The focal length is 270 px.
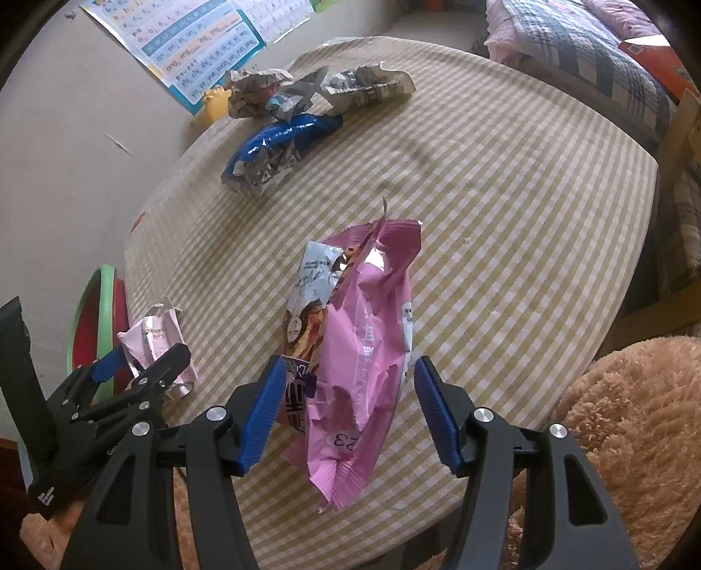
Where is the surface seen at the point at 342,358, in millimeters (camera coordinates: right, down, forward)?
(-4, 32, 114)

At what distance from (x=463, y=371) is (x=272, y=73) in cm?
35.5

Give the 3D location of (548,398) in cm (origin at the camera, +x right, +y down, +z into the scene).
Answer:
(11.2, 6.3, 11.3)

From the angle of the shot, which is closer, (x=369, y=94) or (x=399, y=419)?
(x=399, y=419)

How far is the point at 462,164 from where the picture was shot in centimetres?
17.9

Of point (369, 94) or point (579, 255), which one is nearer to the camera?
point (579, 255)

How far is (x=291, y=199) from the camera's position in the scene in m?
0.219

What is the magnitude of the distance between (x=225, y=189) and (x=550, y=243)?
0.987 ft

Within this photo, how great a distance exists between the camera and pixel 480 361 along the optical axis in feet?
0.443

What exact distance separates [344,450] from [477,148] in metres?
0.224

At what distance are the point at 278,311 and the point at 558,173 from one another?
0.787ft

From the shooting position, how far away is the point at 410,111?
214mm

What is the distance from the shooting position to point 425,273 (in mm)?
162

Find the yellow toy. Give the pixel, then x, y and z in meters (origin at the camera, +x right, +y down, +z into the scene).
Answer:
(215,100), at (-0.357, -0.494, 0.533)

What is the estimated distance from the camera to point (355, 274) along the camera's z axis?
132 mm

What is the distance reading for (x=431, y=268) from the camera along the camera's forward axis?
0.162 metres

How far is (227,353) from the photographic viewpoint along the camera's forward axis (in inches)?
7.50

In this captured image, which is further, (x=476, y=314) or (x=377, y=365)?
(x=476, y=314)
